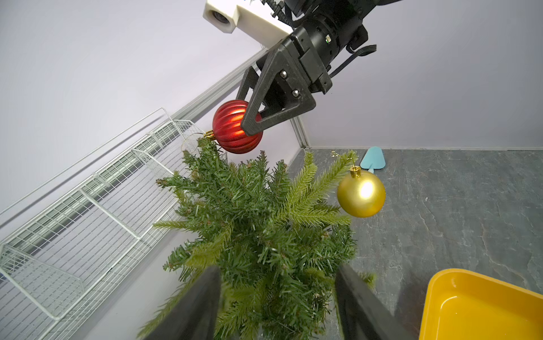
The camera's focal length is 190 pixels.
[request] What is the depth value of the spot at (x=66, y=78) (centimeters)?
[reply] It's 34.0 centimeters away.
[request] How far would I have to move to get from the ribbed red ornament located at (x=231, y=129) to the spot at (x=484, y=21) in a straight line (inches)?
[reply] Around 23.0 inches, point to point.
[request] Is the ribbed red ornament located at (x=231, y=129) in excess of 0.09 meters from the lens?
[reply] yes
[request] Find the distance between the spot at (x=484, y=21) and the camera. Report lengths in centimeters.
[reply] About 39.9 centimeters.
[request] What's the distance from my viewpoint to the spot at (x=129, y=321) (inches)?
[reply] It's about 17.6 inches away.
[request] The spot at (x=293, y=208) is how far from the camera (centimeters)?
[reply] Somewhere near 25.7 centimeters.
